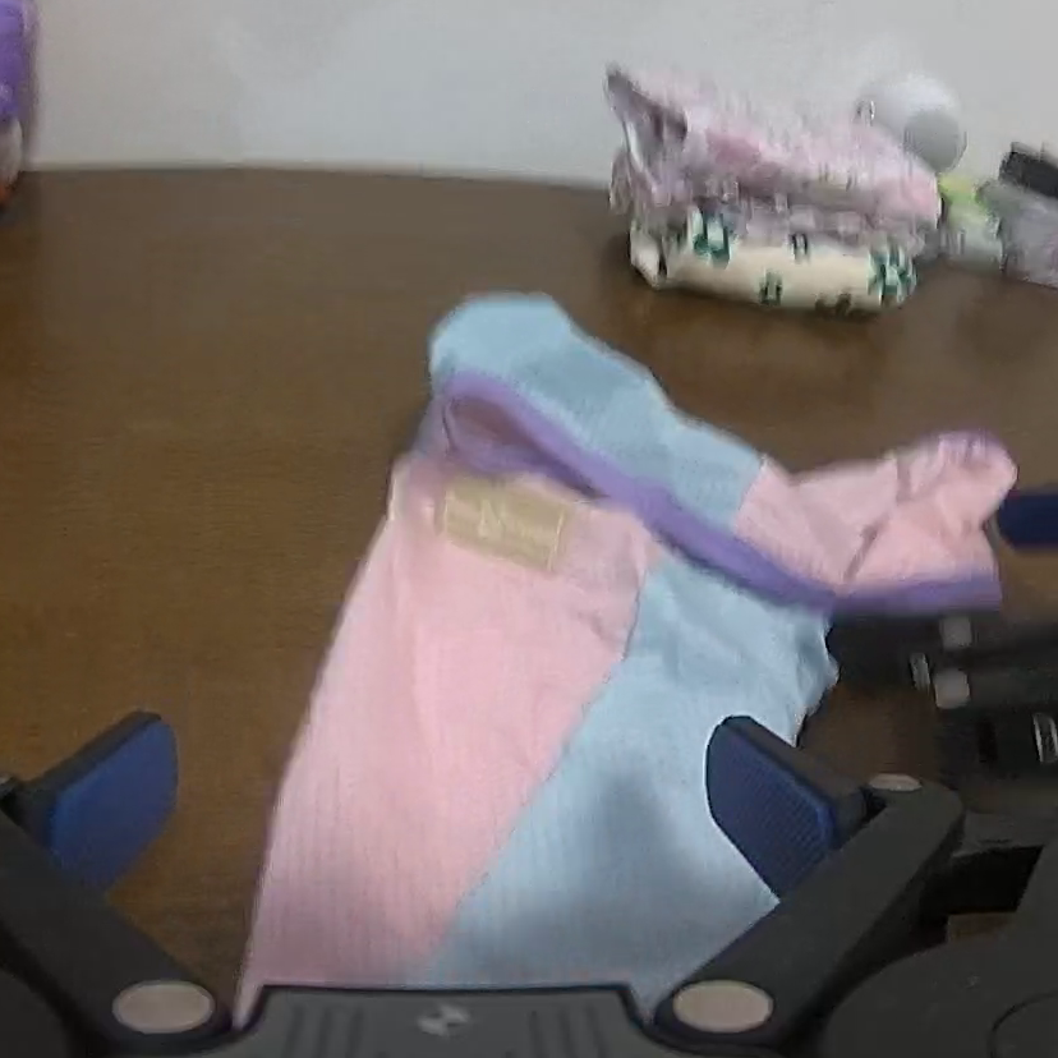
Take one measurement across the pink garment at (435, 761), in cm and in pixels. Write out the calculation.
True span ≈ 5.3 cm
Edge pixels: (308, 715), (529, 796)
Span in pixels = sqrt((529 - 308)^2 + (796 - 715)^2) = 235 px
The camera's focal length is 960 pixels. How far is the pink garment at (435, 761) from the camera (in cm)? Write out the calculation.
Depth = focal length * true span / span in pixels = 960 * 5.3 / 235 = 21.7 cm
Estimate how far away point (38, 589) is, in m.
0.248
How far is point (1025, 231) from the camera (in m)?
0.649
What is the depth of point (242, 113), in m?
0.620
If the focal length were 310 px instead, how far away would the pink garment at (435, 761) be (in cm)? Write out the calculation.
Depth = focal length * true span / span in pixels = 310 * 5.3 / 235 = 7.0 cm
